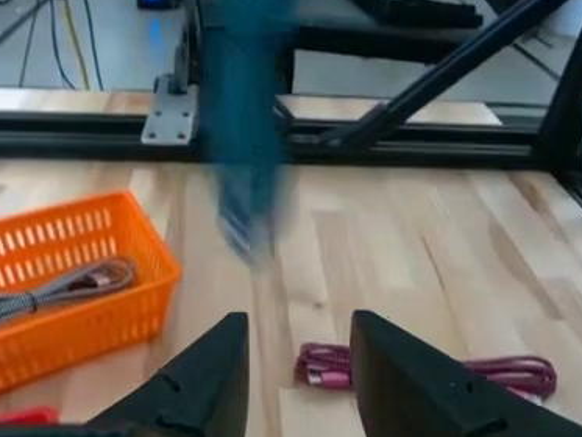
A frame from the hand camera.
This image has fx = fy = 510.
> Tell which is farther away: the surface at [192, 370] or the surface at [573, 72].
The surface at [573, 72]
> Tell which is farther away: the surface at [403, 202] or the surface at [314, 386].
The surface at [403, 202]
> Tell which is farther away: the surface at [24, 300] or the surface at [386, 403].
The surface at [24, 300]
> Find the distance between the surface at [386, 403] and the surface at [192, 370].
Approximately 3.3 cm
